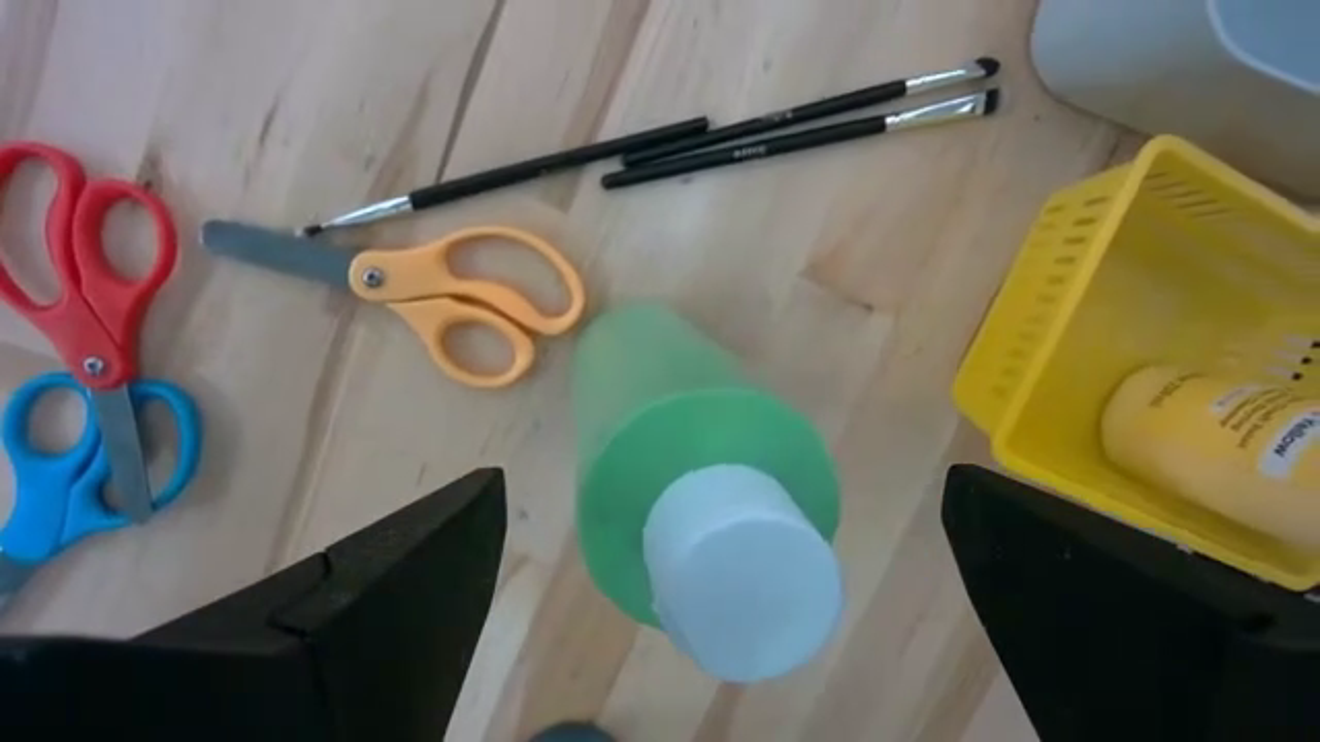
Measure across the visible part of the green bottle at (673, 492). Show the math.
Real size ≈ 4.7 cm
Edges: (577, 496), (839, 487)
Size in the image = √((839 − 577)² + (496 − 487)²) = 262 px
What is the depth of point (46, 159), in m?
0.208
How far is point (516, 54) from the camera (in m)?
0.222
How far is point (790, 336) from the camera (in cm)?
25.6
